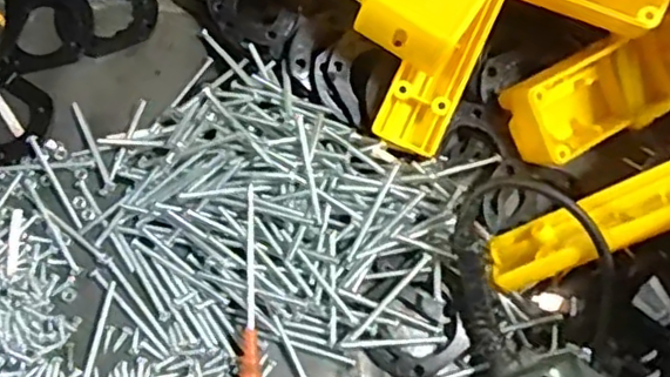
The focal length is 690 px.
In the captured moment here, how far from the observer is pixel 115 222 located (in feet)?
1.159

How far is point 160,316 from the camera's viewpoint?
34.6cm

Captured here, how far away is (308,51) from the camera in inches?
15.15

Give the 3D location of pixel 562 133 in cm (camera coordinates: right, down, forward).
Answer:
(12.4, -3.3, 41.3)

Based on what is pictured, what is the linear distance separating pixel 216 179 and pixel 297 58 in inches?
3.28

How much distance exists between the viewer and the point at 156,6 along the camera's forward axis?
0.398m

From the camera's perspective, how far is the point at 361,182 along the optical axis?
37.1 cm

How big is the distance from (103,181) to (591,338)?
0.254 metres

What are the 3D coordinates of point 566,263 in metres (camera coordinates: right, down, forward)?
(0.104, 0.033, 0.350)

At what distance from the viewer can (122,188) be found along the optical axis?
1.184 feet

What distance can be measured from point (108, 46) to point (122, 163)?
0.245 ft

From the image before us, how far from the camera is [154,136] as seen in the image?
37.0 cm

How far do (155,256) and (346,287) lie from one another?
3.87 inches

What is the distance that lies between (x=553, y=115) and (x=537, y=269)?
10.1cm

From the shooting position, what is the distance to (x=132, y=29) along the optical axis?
0.394m

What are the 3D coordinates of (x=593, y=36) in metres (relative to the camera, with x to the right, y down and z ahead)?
(0.146, -0.089, 0.424)

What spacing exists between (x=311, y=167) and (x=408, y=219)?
57mm

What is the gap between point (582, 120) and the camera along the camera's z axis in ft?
1.359
